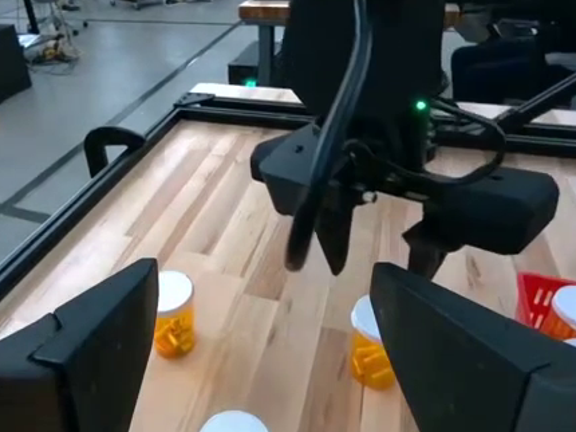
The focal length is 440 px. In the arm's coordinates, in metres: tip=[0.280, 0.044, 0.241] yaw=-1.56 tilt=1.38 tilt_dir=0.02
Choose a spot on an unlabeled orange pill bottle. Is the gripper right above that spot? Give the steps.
Unlabeled orange pill bottle: pixel (373, 373)
Spot straight below the gripper: below the image
Error right in the image ~ 0.091 m
Error up in the image ~ 0.140 m
Image right, in the arm's axes = (cos(yaw), sin(yaw)) = (cos(-1.56), sin(-1.56)) = (0.011, -1.000)
Image up, in the arm's axes = (-sin(yaw), cos(yaw)) = (1.000, 0.011)
Move = error right * image right + error up * image up = 0.091 * (0.011, -1.000) + 0.140 * (1.000, 0.011) = (0.141, -0.089) m
Goal = tip + move = (0.280, 0.044) + (0.141, -0.089) = (0.421, -0.045) m
Length of the move = sqrt(0.141**2 + (-0.089)**2) = 0.167 m
Lined up (within 0.02 m)? 0.167 >= 0.02, so no
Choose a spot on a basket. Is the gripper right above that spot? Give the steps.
Basket: pixel (537, 286)
Spot straight below the gripper: below the image
Error right in the image ~ 0.236 m
Error up in the image ~ 0.189 m
Image right, in the arm's axes = (cos(yaw), sin(yaw)) = (cos(-1.56), sin(-1.56)) = (0.011, -1.000)
Image up, in the arm's axes = (-sin(yaw), cos(yaw)) = (1.000, 0.011)
Move = error right * image right + error up * image up = 0.236 * (0.011, -1.000) + 0.189 * (1.000, 0.011) = (0.192, -0.234) m
Goal = tip + move = (0.280, 0.044) + (0.192, -0.234) = (0.472, -0.190) m
Length of the move = sqrt(0.192**2 + (-0.234)**2) = 0.303 m
Lined up (within 0.02 m)? 0.303 >= 0.02, so no
